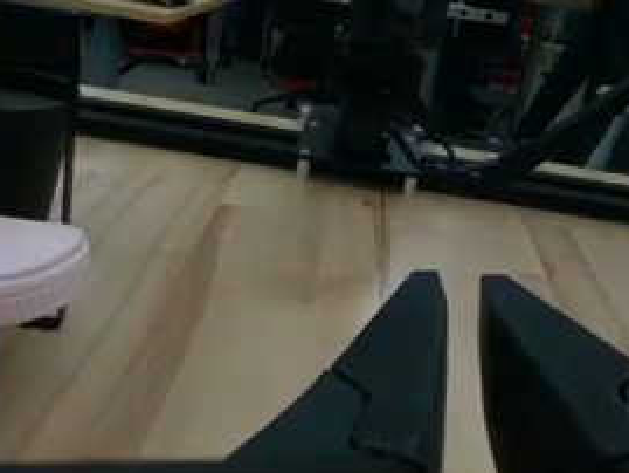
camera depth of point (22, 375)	41.9cm.
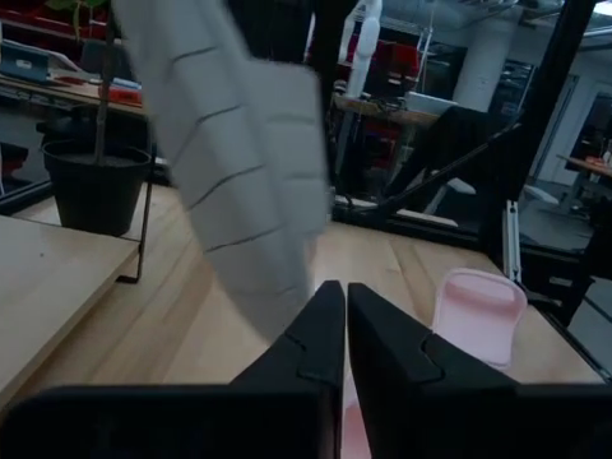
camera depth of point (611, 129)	438.8cm.
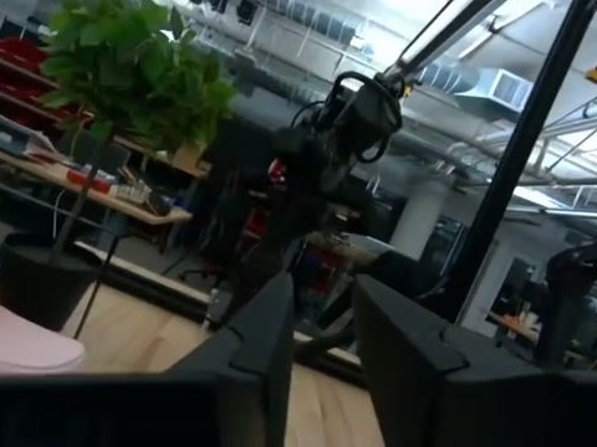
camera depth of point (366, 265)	250.9cm.
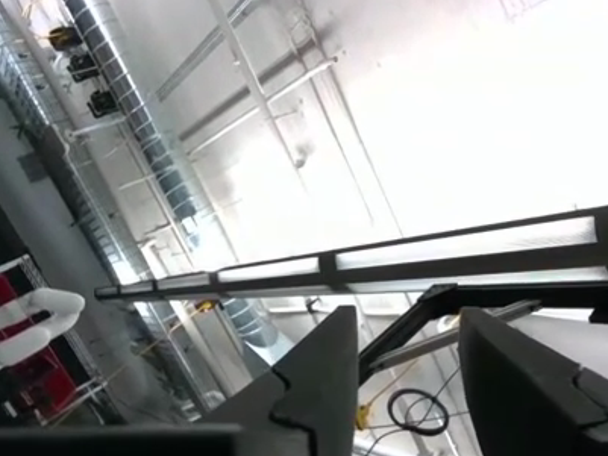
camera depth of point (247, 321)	378.0cm.
